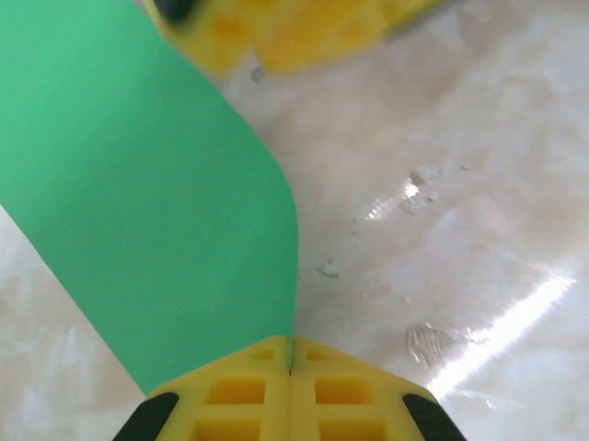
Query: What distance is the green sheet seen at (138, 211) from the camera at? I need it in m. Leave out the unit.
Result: 0.141
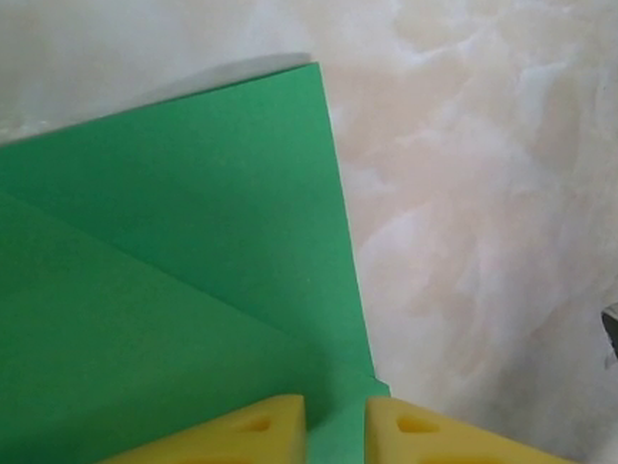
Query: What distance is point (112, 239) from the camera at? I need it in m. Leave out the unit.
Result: 0.070
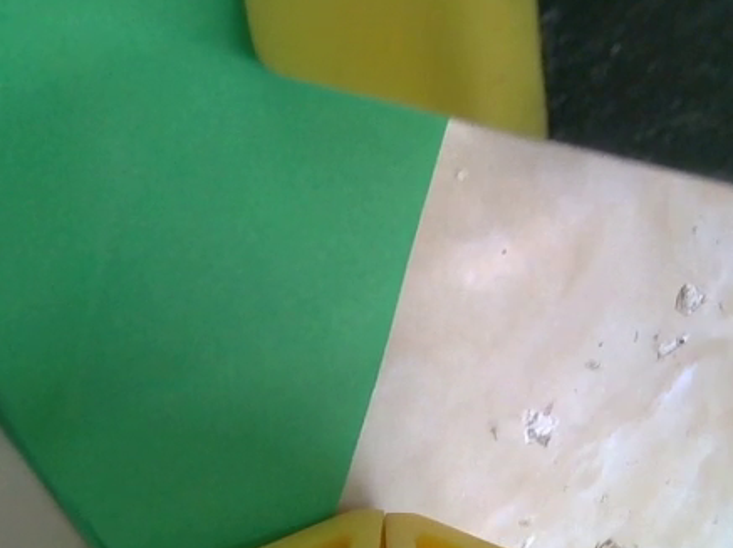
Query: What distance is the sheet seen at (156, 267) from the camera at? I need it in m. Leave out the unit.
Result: 0.071
